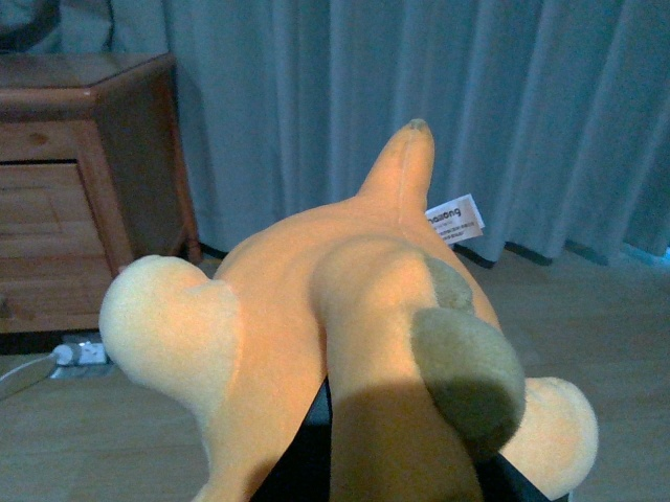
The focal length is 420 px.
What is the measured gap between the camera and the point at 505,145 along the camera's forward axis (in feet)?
2.935

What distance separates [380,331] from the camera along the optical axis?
6.9cm

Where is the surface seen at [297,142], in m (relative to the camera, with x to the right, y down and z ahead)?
(-0.080, -0.243, 0.897)

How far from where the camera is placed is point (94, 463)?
25.44 inches

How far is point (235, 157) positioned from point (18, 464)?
0.680 metres

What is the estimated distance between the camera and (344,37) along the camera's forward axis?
0.775 meters

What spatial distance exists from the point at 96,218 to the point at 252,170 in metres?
0.399

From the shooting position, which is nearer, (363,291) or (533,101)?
(363,291)

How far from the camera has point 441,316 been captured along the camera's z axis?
6.9 centimetres

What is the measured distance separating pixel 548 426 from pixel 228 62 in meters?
0.883

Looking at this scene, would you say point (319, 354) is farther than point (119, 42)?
No

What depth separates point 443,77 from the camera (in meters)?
0.856

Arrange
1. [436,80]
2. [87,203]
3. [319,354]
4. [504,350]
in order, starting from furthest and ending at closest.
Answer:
1. [436,80]
2. [87,203]
3. [319,354]
4. [504,350]

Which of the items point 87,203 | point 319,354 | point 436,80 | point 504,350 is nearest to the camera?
point 504,350

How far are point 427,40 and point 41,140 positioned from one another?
27.03 inches

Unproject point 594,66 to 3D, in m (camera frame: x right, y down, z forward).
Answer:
(0.530, -0.388, 0.844)

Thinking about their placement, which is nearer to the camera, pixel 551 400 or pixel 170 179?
pixel 551 400

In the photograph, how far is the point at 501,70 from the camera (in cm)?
83.9

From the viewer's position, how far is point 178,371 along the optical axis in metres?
0.122

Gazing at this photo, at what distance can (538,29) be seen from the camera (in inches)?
29.45

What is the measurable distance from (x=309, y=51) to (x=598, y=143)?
27.07 inches

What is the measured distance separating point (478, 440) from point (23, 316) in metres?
0.887

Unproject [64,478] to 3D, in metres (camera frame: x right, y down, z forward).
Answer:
(-0.412, 0.340, 0.628)
